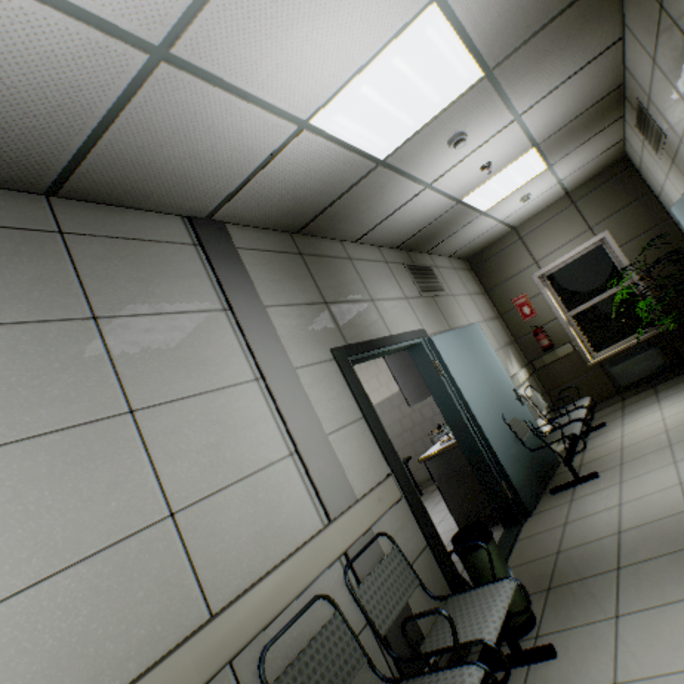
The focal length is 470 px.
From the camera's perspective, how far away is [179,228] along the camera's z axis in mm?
3086

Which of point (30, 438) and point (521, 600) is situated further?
point (521, 600)

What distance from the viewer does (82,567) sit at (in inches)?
73.0

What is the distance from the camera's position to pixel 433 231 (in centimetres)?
588

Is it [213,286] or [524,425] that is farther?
[524,425]

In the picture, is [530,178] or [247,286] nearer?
[247,286]

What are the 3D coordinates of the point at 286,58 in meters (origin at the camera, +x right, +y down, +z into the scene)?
(-0.27, -1.40, 2.25)

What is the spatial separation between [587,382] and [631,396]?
26.1 inches

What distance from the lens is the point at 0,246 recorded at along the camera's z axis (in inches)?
85.8

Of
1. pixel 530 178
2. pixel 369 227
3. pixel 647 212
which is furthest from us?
pixel 647 212

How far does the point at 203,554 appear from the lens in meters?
2.20

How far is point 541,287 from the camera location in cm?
768

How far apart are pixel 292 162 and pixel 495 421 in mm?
3519

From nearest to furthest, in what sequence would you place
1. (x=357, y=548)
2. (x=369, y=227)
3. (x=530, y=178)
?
(x=357, y=548) → (x=369, y=227) → (x=530, y=178)

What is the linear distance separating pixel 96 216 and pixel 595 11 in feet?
11.5

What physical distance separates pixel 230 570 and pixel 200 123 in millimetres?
2152

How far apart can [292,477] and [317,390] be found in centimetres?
71

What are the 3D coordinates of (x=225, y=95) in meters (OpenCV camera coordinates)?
(-0.57, -1.23, 2.31)

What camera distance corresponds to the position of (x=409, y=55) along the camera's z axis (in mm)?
2596

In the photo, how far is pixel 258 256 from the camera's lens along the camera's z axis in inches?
141

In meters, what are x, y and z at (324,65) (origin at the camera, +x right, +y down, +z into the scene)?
(-0.09, -1.46, 2.40)

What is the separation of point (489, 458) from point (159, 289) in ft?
11.8

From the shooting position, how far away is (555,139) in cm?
487
